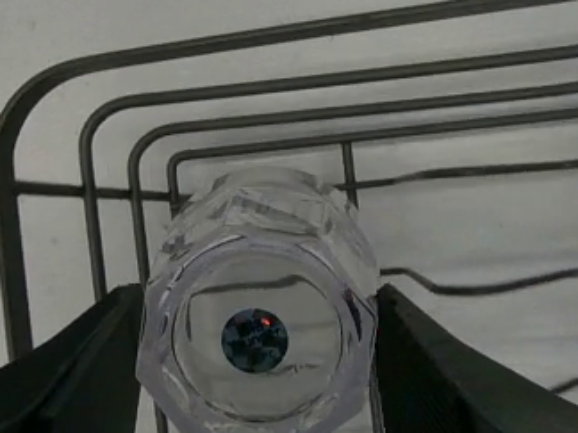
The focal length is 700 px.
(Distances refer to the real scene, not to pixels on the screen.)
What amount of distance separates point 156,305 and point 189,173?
125 mm

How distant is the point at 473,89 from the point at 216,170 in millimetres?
98

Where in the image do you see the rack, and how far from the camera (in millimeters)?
(391, 22), 146 millimeters

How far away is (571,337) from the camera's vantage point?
0.846ft

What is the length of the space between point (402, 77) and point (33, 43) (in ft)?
0.457

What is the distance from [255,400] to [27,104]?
0.081 metres

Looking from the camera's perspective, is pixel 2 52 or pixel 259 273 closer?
pixel 259 273

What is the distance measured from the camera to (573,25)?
25.2cm

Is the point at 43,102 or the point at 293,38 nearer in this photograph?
the point at 293,38

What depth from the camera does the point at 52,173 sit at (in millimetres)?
264

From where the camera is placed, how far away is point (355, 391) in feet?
0.464

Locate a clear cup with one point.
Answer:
[255,337]

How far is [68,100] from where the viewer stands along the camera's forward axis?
0.263 metres

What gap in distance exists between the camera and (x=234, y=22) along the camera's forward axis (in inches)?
10.19

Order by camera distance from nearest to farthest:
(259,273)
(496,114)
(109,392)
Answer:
(109,392) → (259,273) → (496,114)

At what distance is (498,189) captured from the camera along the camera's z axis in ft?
0.840

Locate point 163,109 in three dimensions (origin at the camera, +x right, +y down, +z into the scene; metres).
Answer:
(-0.047, -0.040, 0.262)

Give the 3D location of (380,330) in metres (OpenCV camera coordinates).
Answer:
(0.017, 0.021, 0.129)

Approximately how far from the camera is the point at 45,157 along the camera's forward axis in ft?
0.866
